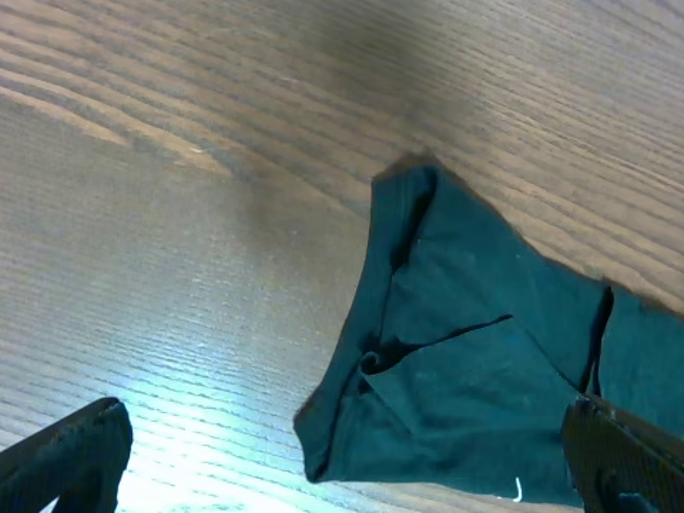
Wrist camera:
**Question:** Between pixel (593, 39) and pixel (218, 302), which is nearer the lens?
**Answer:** pixel (218, 302)

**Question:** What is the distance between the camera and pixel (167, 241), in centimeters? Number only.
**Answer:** 26.8

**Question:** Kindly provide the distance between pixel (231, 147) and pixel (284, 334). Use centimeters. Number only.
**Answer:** 11.6

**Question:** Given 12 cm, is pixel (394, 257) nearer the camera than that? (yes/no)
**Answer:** no

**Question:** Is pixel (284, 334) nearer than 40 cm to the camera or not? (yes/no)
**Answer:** yes

